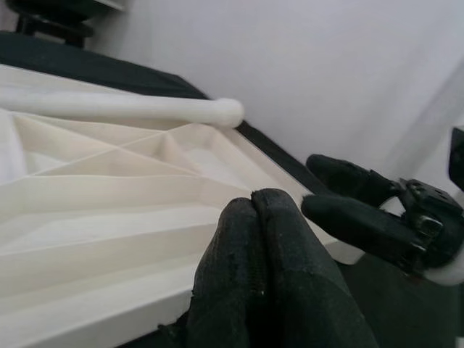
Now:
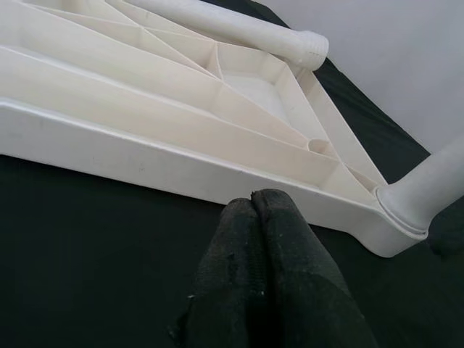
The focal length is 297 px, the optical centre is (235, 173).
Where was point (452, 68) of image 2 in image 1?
[351, 122]
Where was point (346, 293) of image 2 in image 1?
on the gripper
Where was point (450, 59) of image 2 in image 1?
[348, 115]
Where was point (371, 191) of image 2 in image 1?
hidden
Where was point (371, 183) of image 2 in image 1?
hidden
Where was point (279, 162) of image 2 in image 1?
hidden
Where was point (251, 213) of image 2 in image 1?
on the gripper
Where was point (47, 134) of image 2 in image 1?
out of view
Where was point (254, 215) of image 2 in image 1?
on the gripper
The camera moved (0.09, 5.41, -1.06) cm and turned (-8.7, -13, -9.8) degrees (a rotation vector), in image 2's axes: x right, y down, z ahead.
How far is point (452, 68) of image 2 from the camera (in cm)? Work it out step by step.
In image 1: (351, 122)
Lens distortion: small
Corrected for the turn = (351, 122) rotated by (8.7, 13, 9.8) degrees = (457, 95)
Shift in y = 95 - 68 = 27 px
Pixels from centre = 95 - 173 = -78 px
Depth = (focal length × move down - pixels from centre × move ahead) / shift = (297 × 5.41 - (-78) × (-1.06)) / 27 = (1606.77 - 82.68) / 27 = 1524.09 / 27 = 56.4 cm
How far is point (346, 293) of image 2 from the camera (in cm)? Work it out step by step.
In image 1: it moves with the camera, so can't triangulate
Estimated depth ≈ 6.2 cm
